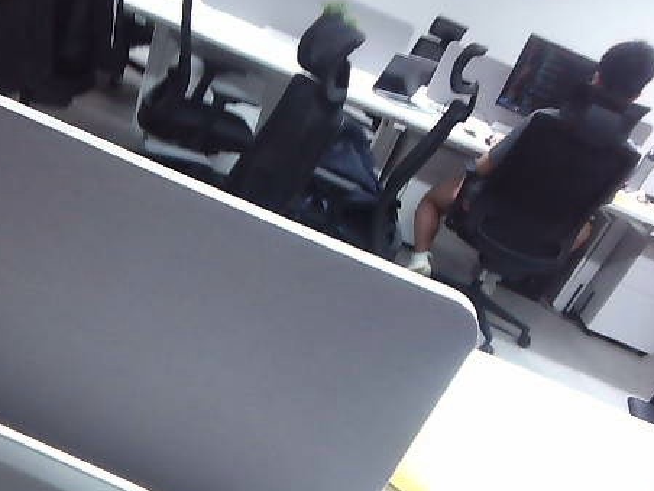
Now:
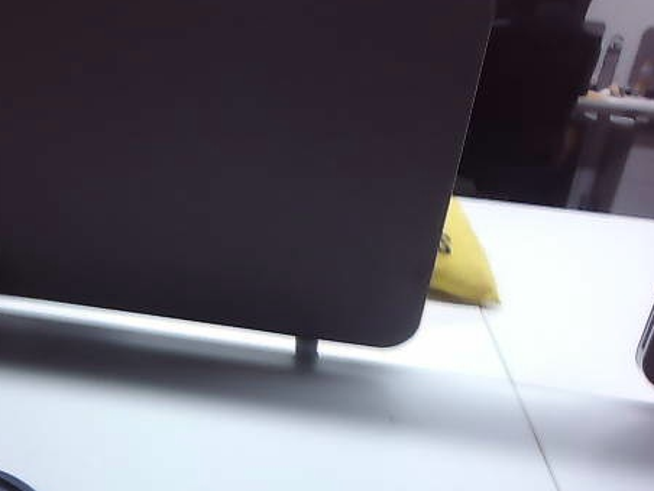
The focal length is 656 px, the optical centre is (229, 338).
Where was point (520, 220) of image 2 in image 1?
[490, 377]
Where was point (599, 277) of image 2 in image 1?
[540, 479]
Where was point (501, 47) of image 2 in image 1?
[541, 135]
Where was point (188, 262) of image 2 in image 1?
[143, 439]
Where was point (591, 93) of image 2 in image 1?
[620, 193]
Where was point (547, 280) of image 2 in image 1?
[490, 473]
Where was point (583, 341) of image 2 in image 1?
out of view
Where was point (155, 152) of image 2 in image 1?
[135, 344]
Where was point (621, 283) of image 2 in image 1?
out of view
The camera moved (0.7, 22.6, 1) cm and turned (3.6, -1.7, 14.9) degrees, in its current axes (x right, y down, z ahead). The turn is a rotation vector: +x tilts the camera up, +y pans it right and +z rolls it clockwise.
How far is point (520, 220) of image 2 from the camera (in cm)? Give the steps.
Same point in image 1: (490, 377)
Lens distortion: small
Corrected for the turn = (490, 377) rotated by (-3.6, 1.7, -14.9) degrees = (520, 347)
Disparity in y = 347 - 220 = 127 px
Pixels from centre = 347 - 338 = 9 px
Depth = (focal length * move down - pixels from centre * move ahead) / disparity = (656 * 22.6 - 9 * 1) / 127 = (14825.6 - 9) / 127 = 14816.6 / 127 = 116.7 cm
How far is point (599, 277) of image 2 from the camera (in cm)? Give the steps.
Same point in image 1: (540, 479)
Lens distortion: small
Corrected for the turn = (540, 479) rotated by (-3.6, 1.7, -14.9) degrees = (600, 435)
Disparity in y = 435 - 277 = 158 px
Pixels from centre = 435 - 338 = 97 px
Depth = (focal length * move down - pixels from centre * move ahead) / disparity = (656 * 22.6 - 97 * 1) / 158 = (14825.6 - 97) / 158 = 14728.6 / 158 = 93.2 cm
